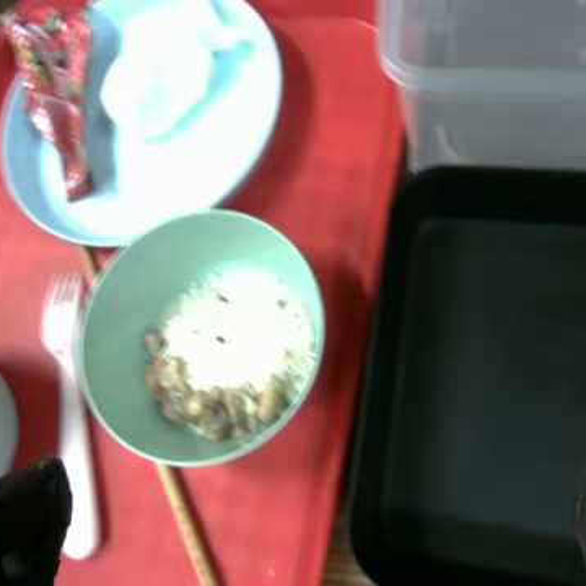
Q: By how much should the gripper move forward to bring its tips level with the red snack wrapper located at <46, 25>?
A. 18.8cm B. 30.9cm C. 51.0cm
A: B
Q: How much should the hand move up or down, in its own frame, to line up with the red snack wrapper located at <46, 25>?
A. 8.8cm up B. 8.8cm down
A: A
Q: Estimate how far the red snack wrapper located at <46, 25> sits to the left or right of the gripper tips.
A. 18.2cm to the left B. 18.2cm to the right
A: A
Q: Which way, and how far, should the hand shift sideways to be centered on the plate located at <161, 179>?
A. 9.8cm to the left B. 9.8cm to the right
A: A
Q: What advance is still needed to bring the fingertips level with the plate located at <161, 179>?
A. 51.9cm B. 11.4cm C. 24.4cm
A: C
